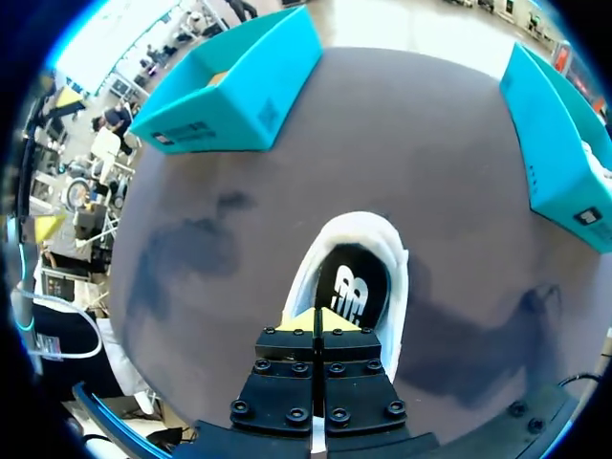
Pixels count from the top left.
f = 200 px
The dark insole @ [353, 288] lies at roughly 15 centimetres from the camera.
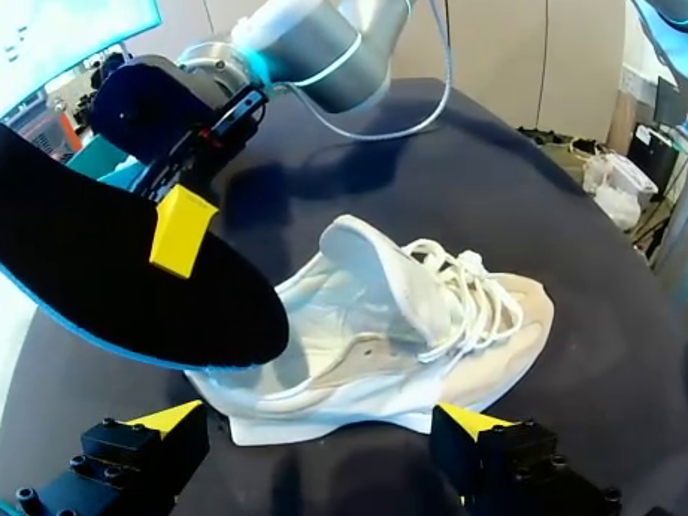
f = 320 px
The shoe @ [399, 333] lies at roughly 16 centimetres from the camera.
